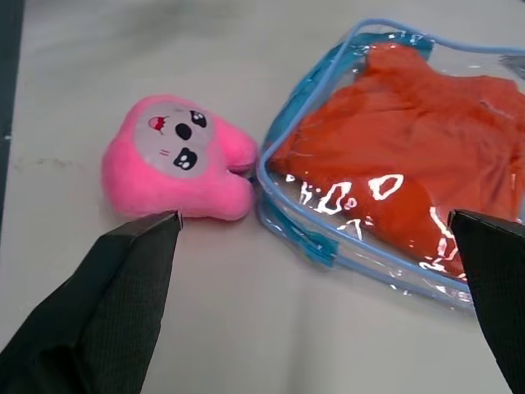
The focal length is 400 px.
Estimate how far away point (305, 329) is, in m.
0.211
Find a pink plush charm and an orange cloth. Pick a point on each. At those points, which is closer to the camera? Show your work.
Pink plush charm: at (173, 157), depth ≈ 21.7 cm
Orange cloth: at (412, 144), depth ≈ 27.1 cm
Depths: 21.7 < 27.1
Closer to the camera: pink plush charm
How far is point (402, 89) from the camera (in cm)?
31.9
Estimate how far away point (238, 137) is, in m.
0.257
